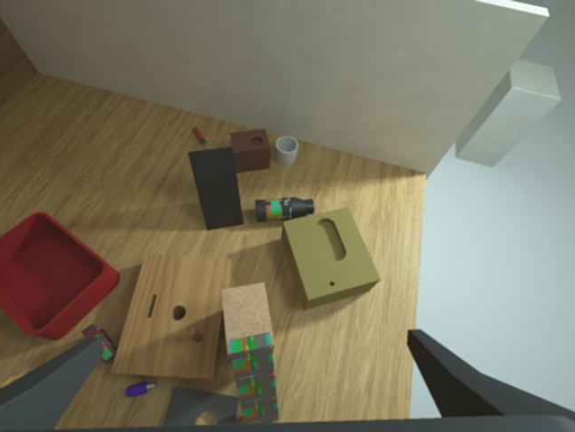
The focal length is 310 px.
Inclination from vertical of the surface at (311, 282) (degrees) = 90
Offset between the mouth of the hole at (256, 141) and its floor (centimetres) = 0.8
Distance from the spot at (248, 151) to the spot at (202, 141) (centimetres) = 13.3
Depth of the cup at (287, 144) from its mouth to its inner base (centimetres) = 4.2
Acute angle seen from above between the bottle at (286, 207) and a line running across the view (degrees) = 8
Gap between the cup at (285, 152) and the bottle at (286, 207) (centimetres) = 9.6
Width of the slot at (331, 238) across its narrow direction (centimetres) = 3.3
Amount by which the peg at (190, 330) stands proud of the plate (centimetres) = 5.7
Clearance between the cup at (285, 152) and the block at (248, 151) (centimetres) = 1.6
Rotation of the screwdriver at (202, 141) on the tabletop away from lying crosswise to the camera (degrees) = 57
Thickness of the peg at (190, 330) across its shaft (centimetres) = 1.2
